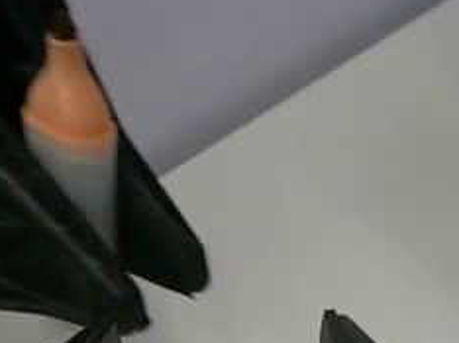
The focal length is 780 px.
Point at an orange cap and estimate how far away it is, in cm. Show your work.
Position in the image: (67, 108)
Edges: (24, 104), (92, 74)
Apparent size = sqrt((92 - 24)^2 + (104 - 74)^2) = 74 px
Actual size: about 1.7 cm
Depth = focal length * actual size / apparent size = 780 * 1.7 / 74 = 17.9 cm
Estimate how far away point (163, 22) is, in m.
0.644
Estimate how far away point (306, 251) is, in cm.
55.2
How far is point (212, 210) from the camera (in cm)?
62.6
